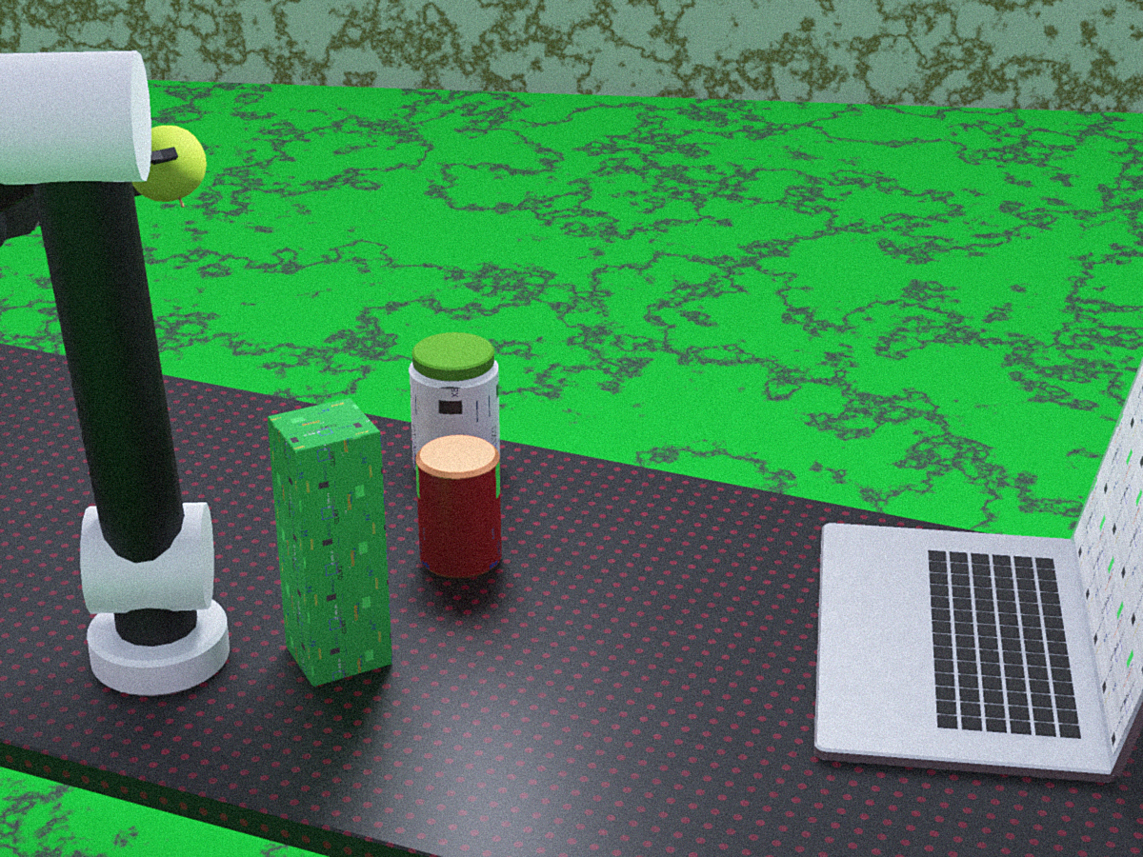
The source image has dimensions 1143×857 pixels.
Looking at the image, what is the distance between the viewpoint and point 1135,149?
4.646 meters

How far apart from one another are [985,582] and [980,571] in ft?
0.056

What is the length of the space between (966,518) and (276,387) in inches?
49.29

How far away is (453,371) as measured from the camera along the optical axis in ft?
6.089

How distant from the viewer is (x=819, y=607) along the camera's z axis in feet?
5.632

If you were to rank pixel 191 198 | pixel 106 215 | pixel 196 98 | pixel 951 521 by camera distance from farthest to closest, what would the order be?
pixel 196 98 → pixel 191 198 → pixel 951 521 → pixel 106 215

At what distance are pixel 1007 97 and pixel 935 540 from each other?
3.288 metres

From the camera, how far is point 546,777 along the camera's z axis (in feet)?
5.021

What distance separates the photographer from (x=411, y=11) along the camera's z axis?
16.160 ft

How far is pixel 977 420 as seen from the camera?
3.482 m

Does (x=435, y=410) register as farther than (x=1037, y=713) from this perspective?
Yes

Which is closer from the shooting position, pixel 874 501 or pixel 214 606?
pixel 214 606

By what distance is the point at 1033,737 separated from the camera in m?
1.555

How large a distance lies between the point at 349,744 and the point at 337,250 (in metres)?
2.653

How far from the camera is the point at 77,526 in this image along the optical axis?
185.4cm

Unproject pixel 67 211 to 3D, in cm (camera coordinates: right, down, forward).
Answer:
(-34.3, -14.7, 135.1)

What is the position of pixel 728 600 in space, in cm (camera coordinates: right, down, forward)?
(13.8, 15.1, 174.6)
